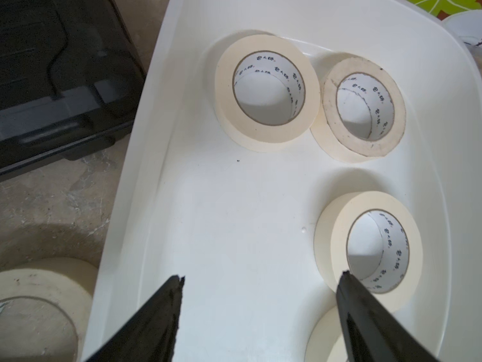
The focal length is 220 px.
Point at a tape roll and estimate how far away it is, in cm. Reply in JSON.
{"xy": [251, 78], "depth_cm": 26.4}
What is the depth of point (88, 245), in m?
0.199
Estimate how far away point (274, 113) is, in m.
0.265
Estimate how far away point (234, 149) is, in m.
0.245
